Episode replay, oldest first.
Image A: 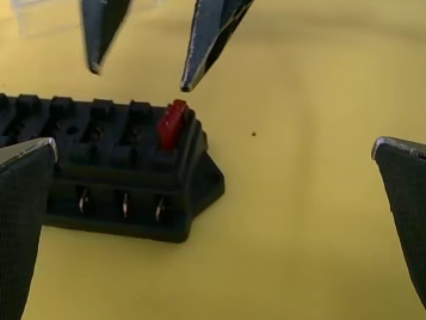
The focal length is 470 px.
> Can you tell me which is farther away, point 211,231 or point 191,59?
point 211,231
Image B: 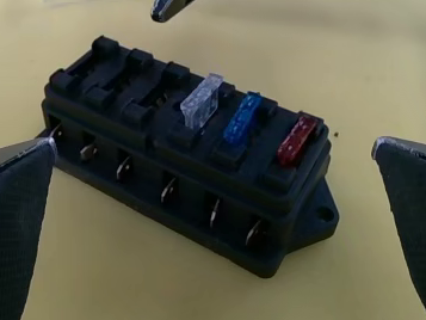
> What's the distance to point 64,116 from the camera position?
152 mm
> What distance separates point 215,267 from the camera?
145 mm
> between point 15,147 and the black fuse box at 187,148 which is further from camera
the black fuse box at 187,148
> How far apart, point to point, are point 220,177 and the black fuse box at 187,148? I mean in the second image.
13 mm
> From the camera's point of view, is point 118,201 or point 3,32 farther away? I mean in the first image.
point 3,32
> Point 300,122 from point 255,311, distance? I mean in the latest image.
55 mm
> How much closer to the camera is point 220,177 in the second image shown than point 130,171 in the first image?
22 mm
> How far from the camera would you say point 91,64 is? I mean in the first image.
149 mm
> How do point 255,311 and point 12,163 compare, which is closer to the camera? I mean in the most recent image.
point 12,163
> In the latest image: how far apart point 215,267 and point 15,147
77 mm
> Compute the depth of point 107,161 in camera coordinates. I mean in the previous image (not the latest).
160 mm
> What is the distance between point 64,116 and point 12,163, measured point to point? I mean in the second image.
77 mm
